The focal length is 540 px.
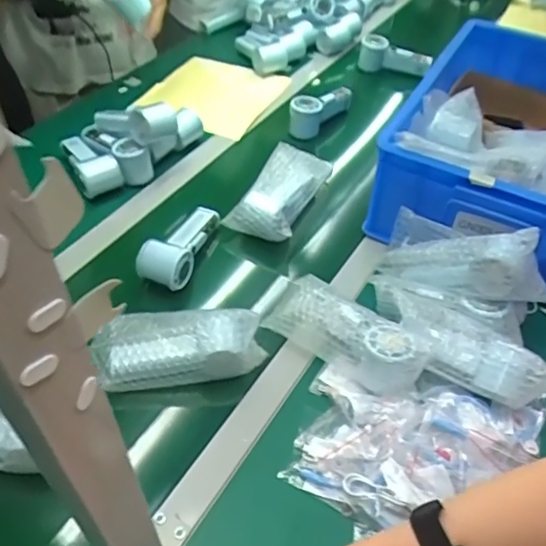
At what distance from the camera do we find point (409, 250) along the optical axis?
0.698m

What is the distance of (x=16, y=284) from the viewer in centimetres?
20.1

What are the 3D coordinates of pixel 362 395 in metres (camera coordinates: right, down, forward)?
(0.101, 0.139, 0.615)

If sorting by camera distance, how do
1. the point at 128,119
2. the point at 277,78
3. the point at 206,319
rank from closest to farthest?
the point at 206,319, the point at 128,119, the point at 277,78

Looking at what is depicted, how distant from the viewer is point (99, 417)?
11.46 inches

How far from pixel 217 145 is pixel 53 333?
2.566 ft

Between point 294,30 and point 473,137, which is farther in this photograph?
point 294,30

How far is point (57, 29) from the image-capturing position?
1.050 m

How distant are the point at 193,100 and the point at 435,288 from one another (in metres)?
0.824

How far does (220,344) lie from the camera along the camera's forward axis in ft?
1.977

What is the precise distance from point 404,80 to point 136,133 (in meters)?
0.653

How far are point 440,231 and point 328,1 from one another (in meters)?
0.614

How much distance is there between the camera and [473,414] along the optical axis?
58.1cm

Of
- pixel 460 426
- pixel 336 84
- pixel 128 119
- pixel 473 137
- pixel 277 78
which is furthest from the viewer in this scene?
pixel 336 84

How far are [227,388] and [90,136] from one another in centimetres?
50.5

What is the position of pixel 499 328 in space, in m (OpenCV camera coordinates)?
(0.262, 0.065, 0.627)

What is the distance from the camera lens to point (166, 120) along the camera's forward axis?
0.811m

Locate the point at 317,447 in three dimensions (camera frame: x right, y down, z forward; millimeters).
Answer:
(46, 181, 565)

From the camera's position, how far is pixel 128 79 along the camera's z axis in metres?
1.059

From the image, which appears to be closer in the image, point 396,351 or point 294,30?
point 396,351

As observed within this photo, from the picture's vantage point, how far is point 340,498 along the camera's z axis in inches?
21.26

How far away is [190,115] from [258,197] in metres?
0.235

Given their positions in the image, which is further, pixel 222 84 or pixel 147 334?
pixel 222 84
